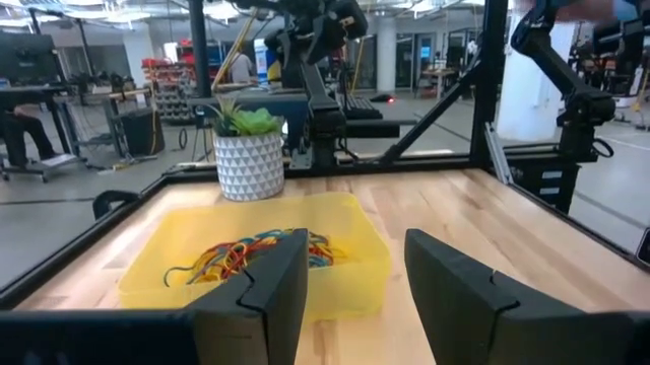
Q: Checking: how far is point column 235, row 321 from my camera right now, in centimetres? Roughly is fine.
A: About 4 cm from the camera.
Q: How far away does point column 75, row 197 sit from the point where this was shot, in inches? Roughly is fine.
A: I'd say 93 in.
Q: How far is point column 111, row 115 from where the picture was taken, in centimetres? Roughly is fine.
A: 304 cm from the camera.
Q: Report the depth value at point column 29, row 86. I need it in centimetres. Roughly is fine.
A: I'd say 288 cm.
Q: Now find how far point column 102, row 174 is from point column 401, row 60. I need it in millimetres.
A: Around 2987 mm.
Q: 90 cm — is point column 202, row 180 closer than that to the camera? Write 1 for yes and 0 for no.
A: 1
